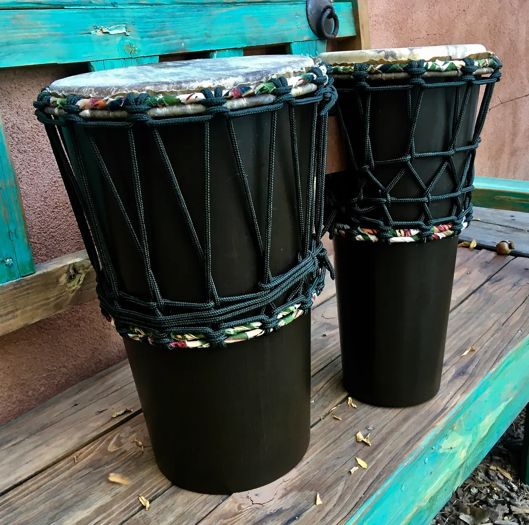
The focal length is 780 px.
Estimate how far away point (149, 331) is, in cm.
73.3
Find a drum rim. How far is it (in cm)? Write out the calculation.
Pixel: (188, 99)
Edges: (46, 111), (327, 82)
Apparent size = sqrt((327 - 46)^2 + (111 - 82)^2) = 282 px
True size: about 23.5 cm
Depth = focal length * true size / apparent size = 780 * 23.5 / 282 = 65.0 cm
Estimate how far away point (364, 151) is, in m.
0.807
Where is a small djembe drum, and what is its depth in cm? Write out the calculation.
Pixel: (206, 246)
Edges: (177, 62), (241, 488)
Apparent size = sqrt((241 - 177)^2 + (488 - 62)^2) = 431 px
True size: about 39.8 cm
Depth = focal length * true size / apparent size = 780 * 39.8 / 431 = 72.0 cm
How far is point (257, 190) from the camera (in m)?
0.693
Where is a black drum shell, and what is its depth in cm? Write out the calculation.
Pixel: (236, 379)
Edges: (183, 125), (239, 490)
Apparent size = sqrt((239 - 183)^2 + (490 - 125)^2) = 369 px
True size: about 35.2 cm
Depth = focal length * true size / apparent size = 780 * 35.2 / 369 = 74.4 cm
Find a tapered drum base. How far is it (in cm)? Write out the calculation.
Pixel: (227, 408)
Edges: (148, 427), (310, 389)
Apparent size = sqrt((310 - 148)^2 + (427 - 389)^2) = 166 px
True size: about 16.9 cm
Depth = focal length * true size / apparent size = 780 * 16.9 / 166 = 79.4 cm
